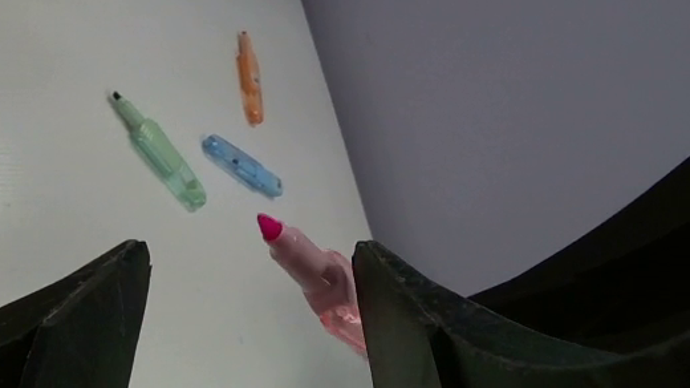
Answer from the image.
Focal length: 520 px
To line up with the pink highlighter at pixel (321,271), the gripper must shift right.
